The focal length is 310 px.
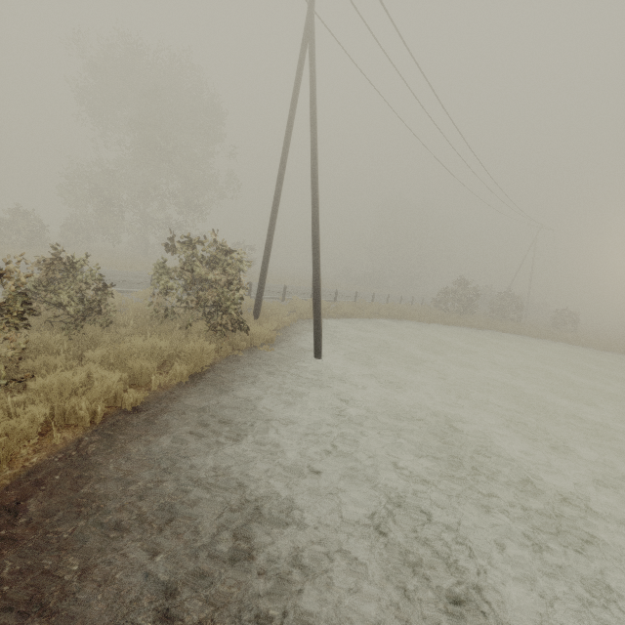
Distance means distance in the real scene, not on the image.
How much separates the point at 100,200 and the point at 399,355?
2625 centimetres

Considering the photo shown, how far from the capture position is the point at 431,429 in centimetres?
667

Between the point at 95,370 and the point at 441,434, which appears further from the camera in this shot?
the point at 441,434

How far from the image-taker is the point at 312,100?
10.1m

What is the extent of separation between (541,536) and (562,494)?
1.55 metres

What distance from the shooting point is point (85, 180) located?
96.0ft

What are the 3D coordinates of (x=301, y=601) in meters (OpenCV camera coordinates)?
(-0.10, 2.59, 2.80)

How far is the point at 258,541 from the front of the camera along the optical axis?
3.29 meters

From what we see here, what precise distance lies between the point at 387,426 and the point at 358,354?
4.96m

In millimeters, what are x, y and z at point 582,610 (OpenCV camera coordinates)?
(2812, 3106, 3254)

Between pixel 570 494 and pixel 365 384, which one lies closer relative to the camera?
pixel 570 494

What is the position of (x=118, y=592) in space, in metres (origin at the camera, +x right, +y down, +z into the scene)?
(-1.60, 2.31, 2.58)

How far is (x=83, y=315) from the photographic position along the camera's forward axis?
7.29m

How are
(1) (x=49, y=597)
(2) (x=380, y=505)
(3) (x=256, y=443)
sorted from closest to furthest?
(1) (x=49, y=597)
(2) (x=380, y=505)
(3) (x=256, y=443)

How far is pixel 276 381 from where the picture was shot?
7.53m

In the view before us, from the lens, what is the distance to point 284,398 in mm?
6695

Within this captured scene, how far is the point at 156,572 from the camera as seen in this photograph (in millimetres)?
2791

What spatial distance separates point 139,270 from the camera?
73.5 ft

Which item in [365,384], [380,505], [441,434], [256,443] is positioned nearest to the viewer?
[380,505]

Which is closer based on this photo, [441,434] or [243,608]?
[243,608]

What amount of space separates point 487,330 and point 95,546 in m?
27.1
